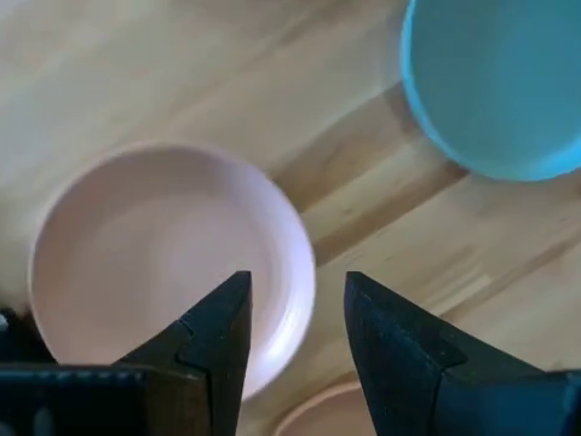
Right now, the pink plate at (172, 217) is 0.198 meters from the gripper tips.
